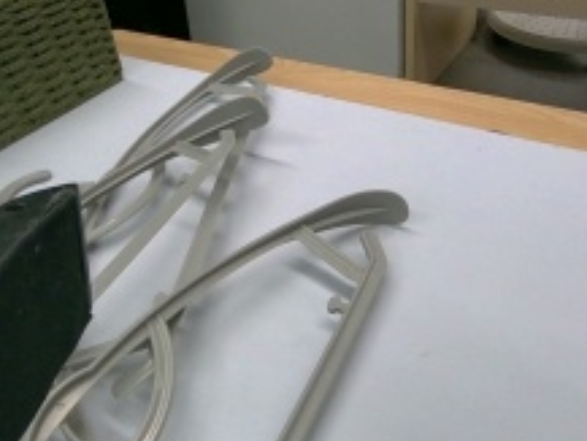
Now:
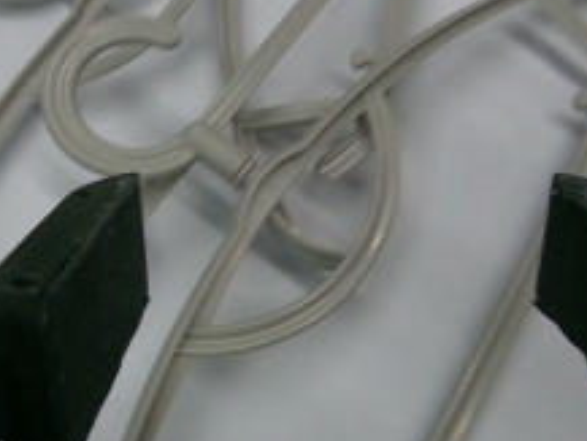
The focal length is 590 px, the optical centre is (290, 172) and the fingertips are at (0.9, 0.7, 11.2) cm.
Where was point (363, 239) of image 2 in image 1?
[138, 439]
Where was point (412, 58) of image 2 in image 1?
[196, 290]
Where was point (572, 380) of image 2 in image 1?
out of view
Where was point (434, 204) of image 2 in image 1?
[216, 407]
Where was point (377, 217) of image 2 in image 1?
[151, 419]
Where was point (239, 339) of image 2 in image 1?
out of view
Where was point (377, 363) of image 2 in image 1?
out of view
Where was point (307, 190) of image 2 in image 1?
[110, 410]
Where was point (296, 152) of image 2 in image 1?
[86, 373]
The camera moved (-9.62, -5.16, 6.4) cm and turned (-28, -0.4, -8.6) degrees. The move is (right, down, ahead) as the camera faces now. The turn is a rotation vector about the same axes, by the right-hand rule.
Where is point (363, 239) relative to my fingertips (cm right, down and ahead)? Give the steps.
Same point in image 1: (138, 439)
Lens distortion: small
With the camera's turn undone = (138, 439) rotated by (28, 0.4, 8.6) degrees = (140, 112)
Shift in x = 140 − 363 = -223 px
Pixels from centre = 140 − 290 = -150 px
Depth = (focal length × move right − pixels from centre × move ahead) ÷ shift = (590 × (-9.62) − (-150) × 6.4) ÷ (-223) = (-5675.8 − (-960)) ÷ (-223) = -4715.8 ÷ (-223) = 21.1 cm
Right of the camera = (x − centre x) × depth ÷ focal length = (363 − 290) × 21.1 ÷ 590 = 2.6 cm
Down from the camera = (y − centre y) × depth ÷ focal length = (239 − 172) × 21.1 ÷ 590 = 2.4 cm
Offset = (right, down, depth) − fingertips = (2.6, 2.4, 21.1) − (0.9, 0.7, 11.2) = (1.7, 1.7, 9.9) cm
Between the fingers? no
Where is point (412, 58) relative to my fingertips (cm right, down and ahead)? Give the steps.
Same point in image 1: (196, 290)
Lens distortion: small
With the camera's turn undone = (196, 290) rotated by (28, 0.4, 8.6) degrees = (203, -20)
Shift in x = 203 − 412 = -209 px
Pixels from centre = 203 − 290 = -87 px
Depth = (focal length × move right − pixels from centre × move ahead) ÷ shift = (590 × (-9.62) − (-87) × 6.4) ÷ (-209) = (-5675.8 − (-556.8)) ÷ (-209) = -5119 ÷ (-209) = 24.5 cm
Right of the camera = (x − centre x) × depth ÷ focal length = (412 − 290) × 24.5 ÷ 590 = 5.1 cm
Down from the camera = (y − centre y) × depth ÷ focal length = (58 − 172) × 24.5 ÷ 590 = -4.7 cm
Offset = (right, down, depth) − fingertips = (5.1, -4.7, 24.5) − (0.9, 0.7, 11.2) = (4.2, -5.4, 13.3) cm
Between the fingers? no
